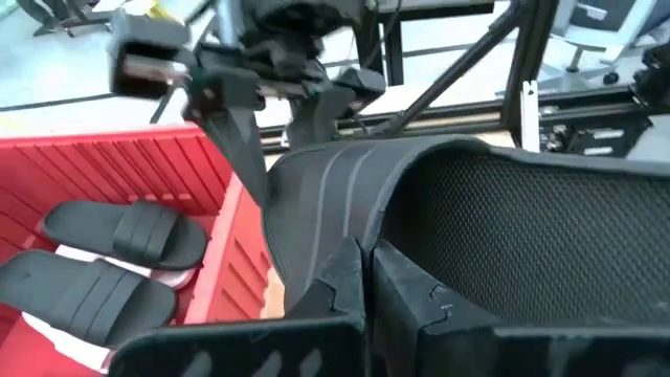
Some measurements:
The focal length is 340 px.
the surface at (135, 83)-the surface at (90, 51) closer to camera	The surface at (135, 83).
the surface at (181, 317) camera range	498 millimetres.
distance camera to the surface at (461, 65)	581 millimetres.
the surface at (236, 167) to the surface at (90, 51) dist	4181 millimetres.
